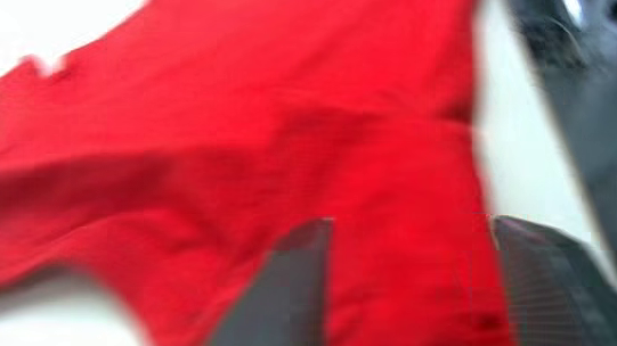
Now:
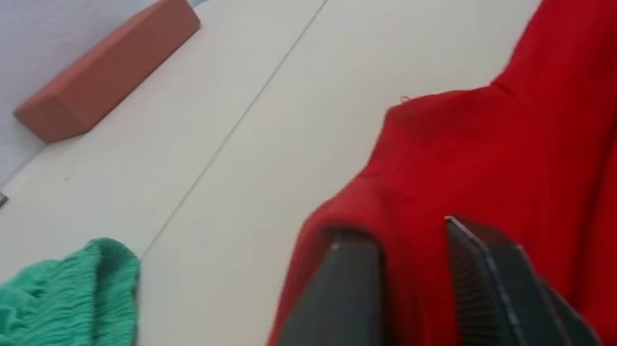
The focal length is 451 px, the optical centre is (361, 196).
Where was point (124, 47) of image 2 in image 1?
out of view
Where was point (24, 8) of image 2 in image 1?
out of view
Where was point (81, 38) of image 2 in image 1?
out of view
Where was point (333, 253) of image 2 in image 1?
on the gripper
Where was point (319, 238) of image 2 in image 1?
on the gripper
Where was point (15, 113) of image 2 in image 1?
out of view
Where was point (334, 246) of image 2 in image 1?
on the gripper
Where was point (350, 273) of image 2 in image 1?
on the gripper
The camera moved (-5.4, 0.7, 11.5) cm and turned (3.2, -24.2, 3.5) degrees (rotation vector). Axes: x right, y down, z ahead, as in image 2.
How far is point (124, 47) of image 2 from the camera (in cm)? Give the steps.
In image 1: out of view, so can't triangulate
Depth by eye ≈ 52.5 cm
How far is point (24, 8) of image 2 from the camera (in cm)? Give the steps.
In image 1: out of view, so can't triangulate
Depth by eye ≈ 55.1 cm
